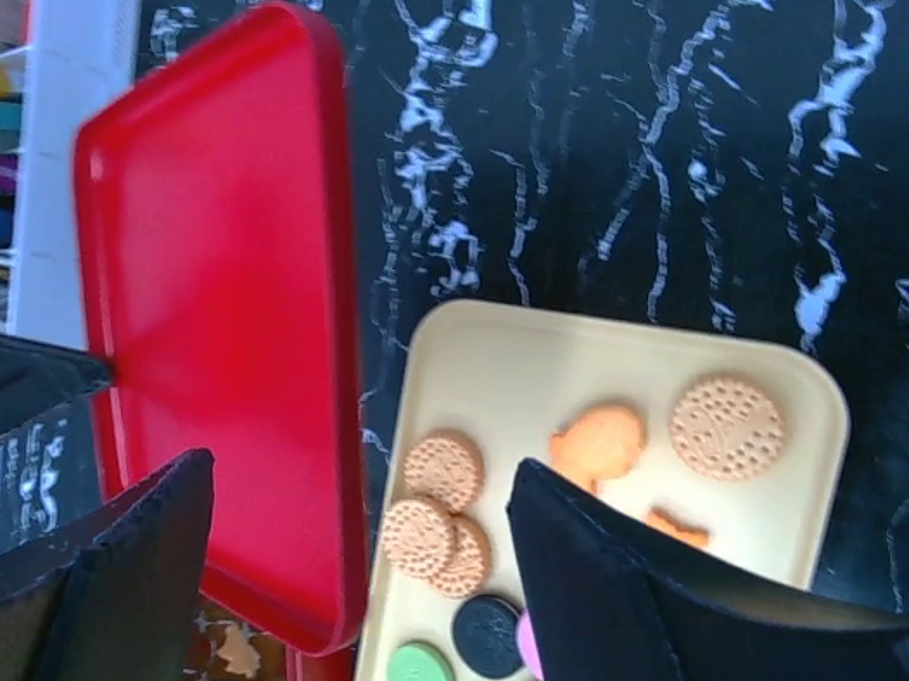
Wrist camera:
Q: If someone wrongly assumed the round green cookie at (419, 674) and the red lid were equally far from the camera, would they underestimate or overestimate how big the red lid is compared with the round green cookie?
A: overestimate
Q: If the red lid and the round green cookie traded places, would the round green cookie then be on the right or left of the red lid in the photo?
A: left
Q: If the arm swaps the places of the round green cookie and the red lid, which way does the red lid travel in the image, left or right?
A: right
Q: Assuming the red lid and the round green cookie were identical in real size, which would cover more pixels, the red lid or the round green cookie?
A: the red lid
